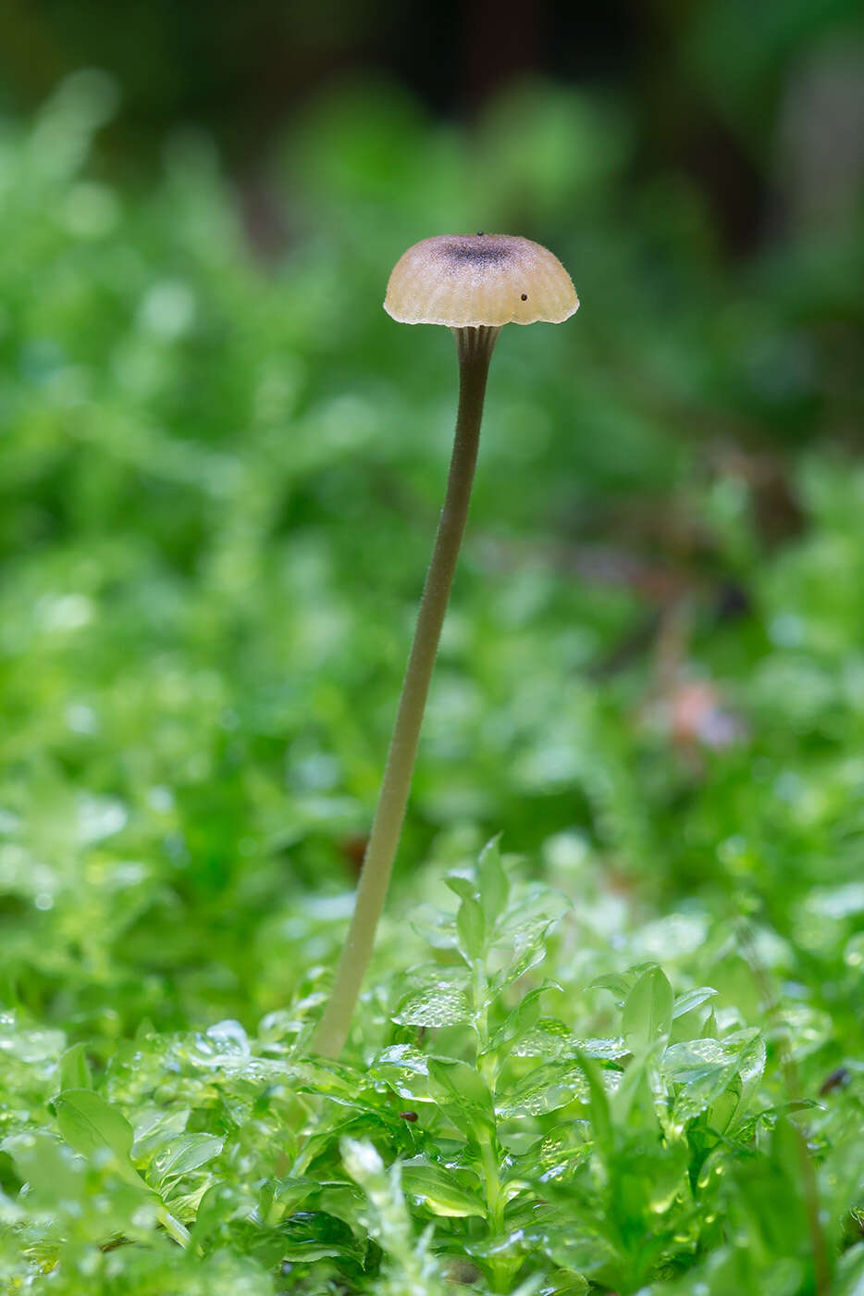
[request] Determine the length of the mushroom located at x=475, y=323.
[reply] About 4cm.
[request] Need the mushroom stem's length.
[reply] About 4cm.
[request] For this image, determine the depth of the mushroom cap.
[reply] About 8cm.
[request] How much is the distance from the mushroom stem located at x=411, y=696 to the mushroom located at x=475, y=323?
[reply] About 2cm.
